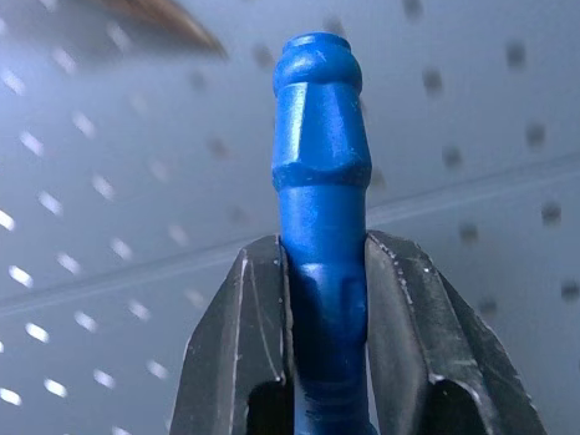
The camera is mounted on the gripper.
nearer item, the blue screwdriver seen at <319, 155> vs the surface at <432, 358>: the surface at <432, 358>
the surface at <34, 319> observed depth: 0.180 m
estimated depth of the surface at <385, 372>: 0.077 m
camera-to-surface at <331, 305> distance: 0.089 m
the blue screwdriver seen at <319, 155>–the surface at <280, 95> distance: 0.017 m
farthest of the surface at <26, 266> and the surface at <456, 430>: the surface at <26, 266>
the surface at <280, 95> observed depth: 0.099 m
